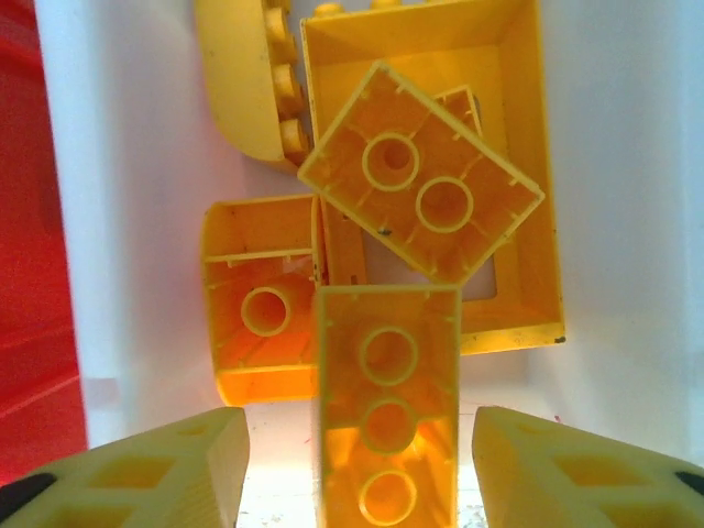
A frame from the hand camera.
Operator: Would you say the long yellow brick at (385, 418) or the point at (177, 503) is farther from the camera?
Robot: long yellow brick at (385, 418)
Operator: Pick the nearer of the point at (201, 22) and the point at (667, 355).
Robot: point at (667, 355)
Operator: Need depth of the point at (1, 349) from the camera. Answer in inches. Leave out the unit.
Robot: 3.8
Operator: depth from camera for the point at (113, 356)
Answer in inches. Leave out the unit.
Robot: 3.2
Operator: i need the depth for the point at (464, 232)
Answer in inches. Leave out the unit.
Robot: 4.2
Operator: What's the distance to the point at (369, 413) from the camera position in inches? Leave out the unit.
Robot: 3.7
